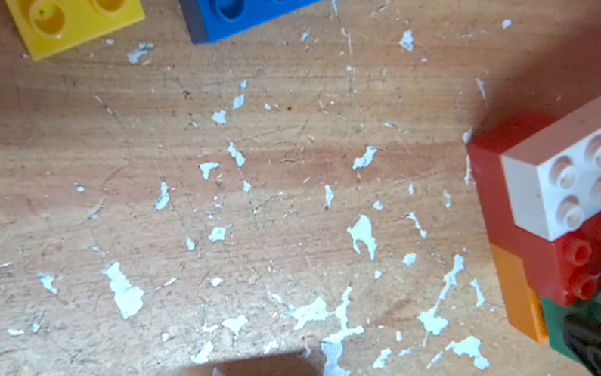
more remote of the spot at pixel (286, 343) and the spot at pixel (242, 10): spot at pixel (286, 343)
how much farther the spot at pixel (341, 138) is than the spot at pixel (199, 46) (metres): 0.03
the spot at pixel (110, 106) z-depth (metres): 0.16
